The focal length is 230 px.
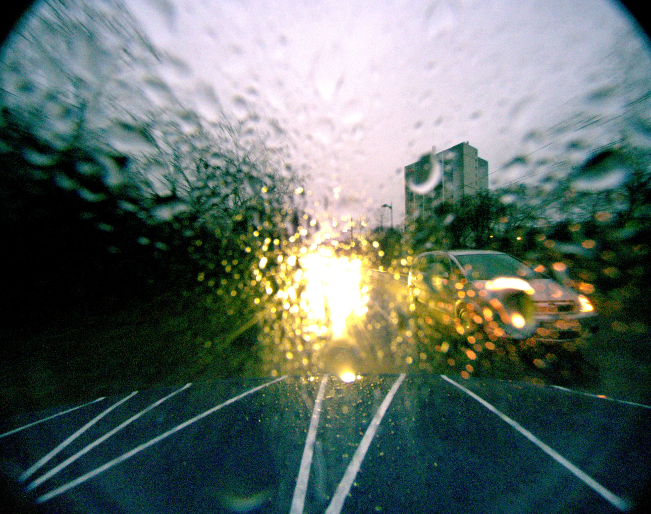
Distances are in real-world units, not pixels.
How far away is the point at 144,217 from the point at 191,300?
458 cm

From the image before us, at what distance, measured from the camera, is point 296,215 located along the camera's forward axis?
88.9ft

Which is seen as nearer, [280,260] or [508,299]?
[508,299]

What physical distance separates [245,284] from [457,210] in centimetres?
2527

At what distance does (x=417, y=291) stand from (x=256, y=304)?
16.9 feet

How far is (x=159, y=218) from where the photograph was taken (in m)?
11.4

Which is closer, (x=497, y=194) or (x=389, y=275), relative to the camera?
(x=389, y=275)

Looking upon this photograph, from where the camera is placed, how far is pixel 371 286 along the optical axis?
1238 centimetres

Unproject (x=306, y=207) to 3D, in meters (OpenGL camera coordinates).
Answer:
(-2.28, 5.69, -25.16)

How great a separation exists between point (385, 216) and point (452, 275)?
1916 cm

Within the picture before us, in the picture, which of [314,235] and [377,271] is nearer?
[377,271]

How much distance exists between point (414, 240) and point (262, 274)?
49.3 meters

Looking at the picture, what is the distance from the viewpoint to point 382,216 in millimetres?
25105

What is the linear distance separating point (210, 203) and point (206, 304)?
6570 mm

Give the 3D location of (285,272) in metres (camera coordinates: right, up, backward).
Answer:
(-4.00, -1.20, -21.94)

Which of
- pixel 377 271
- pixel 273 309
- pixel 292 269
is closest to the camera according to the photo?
pixel 273 309

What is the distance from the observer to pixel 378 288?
1154cm

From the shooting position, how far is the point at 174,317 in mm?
5991

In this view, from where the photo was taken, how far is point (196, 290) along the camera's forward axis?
29.4 ft

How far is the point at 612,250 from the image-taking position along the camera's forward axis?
76.6 ft

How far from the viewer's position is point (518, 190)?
31630mm

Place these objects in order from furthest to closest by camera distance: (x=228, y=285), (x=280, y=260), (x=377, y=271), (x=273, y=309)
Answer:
(x=280, y=260), (x=377, y=271), (x=228, y=285), (x=273, y=309)

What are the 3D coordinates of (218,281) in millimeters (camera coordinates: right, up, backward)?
(-5360, -1092, -11307)
